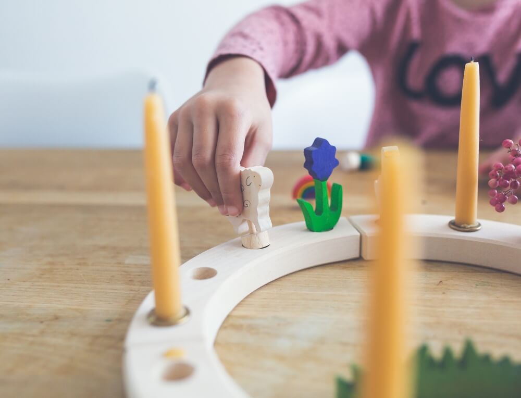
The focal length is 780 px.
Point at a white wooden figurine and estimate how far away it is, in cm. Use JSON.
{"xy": [254, 207], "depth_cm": 43.6}
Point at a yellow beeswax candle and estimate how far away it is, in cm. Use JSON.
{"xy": [161, 214], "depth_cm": 33.3}
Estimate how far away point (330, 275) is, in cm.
44.5
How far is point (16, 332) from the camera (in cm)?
39.5
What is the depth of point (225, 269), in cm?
41.8
